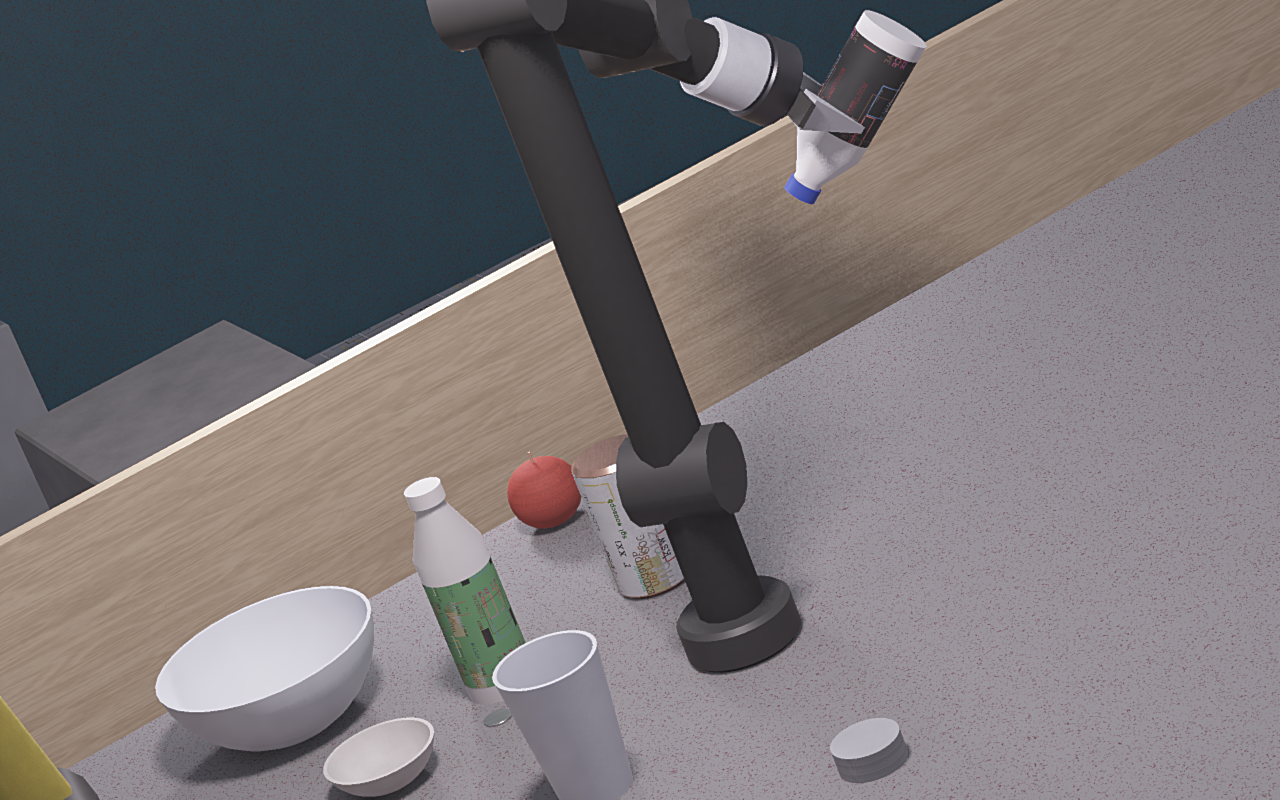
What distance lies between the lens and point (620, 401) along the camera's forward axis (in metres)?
2.744

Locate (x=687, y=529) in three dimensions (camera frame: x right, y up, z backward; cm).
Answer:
(3.6, -9.9, -277.6)

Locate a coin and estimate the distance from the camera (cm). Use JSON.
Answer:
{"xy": [497, 717], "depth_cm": 287.1}

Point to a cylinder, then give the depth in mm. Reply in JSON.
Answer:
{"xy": [869, 750], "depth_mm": 2581}

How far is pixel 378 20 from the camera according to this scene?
6.102m

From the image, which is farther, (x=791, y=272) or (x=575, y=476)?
(x=791, y=272)

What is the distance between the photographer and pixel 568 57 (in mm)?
6253

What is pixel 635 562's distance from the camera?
295.7 cm

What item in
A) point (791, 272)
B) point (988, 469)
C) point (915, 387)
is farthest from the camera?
point (791, 272)

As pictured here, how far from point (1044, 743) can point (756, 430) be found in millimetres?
711

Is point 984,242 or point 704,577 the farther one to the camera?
point 984,242

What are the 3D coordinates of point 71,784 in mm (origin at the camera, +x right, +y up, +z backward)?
(-421, -285, -2702)

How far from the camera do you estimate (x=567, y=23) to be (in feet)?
9.012

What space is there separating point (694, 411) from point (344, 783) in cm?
39.3

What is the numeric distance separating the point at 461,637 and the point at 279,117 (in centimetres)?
329.6

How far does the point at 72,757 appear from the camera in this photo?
3348mm

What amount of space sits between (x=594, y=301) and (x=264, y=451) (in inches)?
29.61

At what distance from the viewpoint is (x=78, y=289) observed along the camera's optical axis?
19.710 ft

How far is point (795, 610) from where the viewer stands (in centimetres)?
282.5
